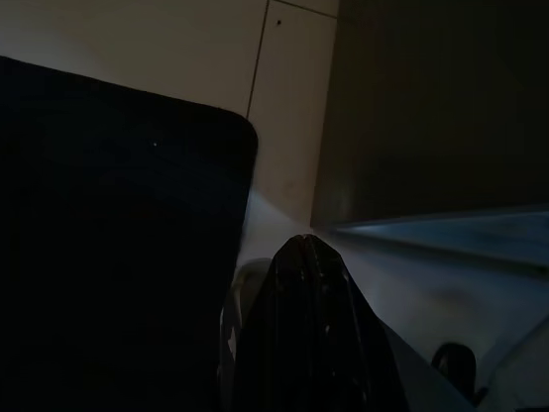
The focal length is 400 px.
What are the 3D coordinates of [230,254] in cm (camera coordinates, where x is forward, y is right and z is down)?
(51.0, -5.7, 6.2)

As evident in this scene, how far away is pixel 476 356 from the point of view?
54.3cm

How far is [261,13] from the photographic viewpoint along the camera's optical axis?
550mm

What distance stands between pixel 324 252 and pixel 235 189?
43.3cm

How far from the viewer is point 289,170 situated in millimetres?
541

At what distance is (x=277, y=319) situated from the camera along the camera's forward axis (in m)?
0.076

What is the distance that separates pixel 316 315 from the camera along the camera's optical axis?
0.074 m

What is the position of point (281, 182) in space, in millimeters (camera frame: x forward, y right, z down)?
(536, 10, -31)

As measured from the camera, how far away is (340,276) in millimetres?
83

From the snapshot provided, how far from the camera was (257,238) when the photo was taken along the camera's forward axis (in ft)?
1.709

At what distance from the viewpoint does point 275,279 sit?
0.284 feet

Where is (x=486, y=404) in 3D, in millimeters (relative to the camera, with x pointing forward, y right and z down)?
(505, 273, 256)

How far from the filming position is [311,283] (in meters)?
0.080
